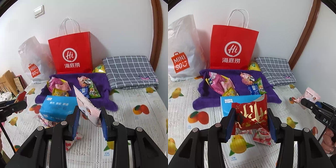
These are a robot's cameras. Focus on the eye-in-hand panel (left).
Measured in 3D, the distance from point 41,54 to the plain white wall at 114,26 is 47.7 centimetres.
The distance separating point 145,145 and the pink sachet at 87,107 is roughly 8.9 centimetres.
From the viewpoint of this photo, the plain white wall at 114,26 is 36.2 centimetres away.
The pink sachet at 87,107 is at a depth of 10.9 centimetres.
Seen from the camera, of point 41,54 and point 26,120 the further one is point 41,54.
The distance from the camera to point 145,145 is 3.9 centimetres.
